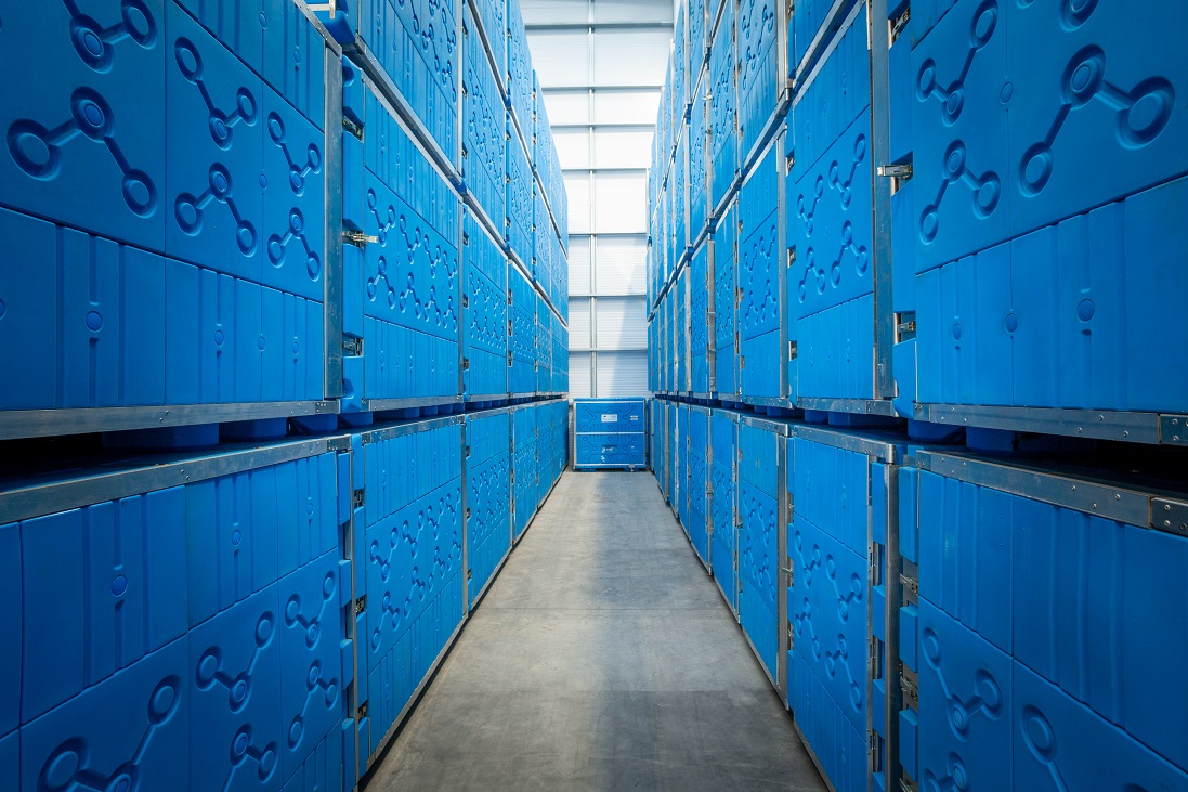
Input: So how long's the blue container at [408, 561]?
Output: At full length, the blue container at [408, 561] measures close to 223 centimetres.
